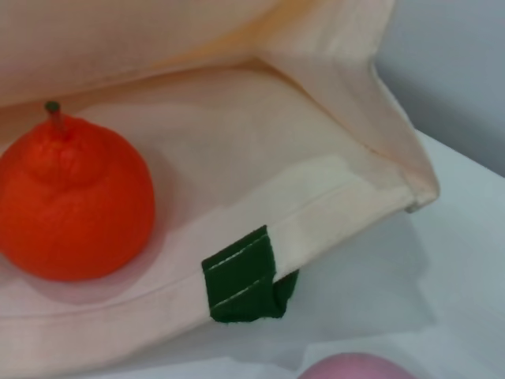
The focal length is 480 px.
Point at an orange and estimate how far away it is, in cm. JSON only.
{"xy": [71, 204], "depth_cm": 24.2}
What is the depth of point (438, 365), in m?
0.262
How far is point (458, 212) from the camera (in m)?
0.322
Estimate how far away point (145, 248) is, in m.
0.279
